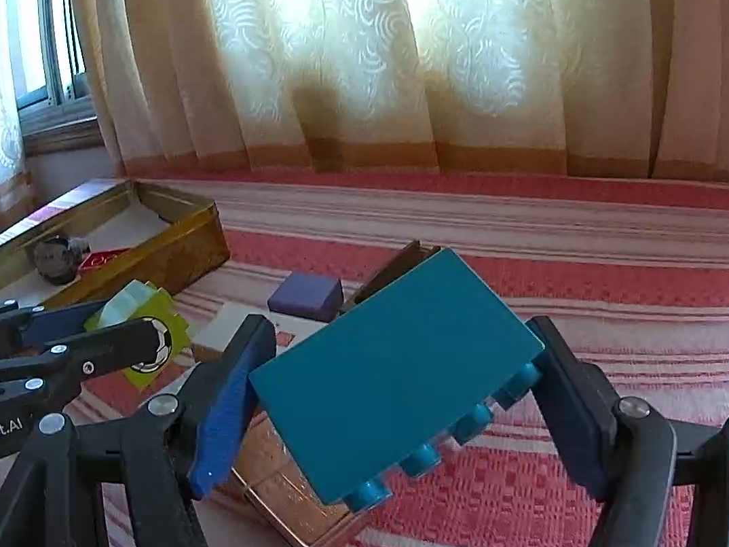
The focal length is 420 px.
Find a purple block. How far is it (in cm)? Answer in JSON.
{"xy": [309, 296], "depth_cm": 26.1}
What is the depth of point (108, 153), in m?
0.619
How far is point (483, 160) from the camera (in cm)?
47.8
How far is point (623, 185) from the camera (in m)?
0.420
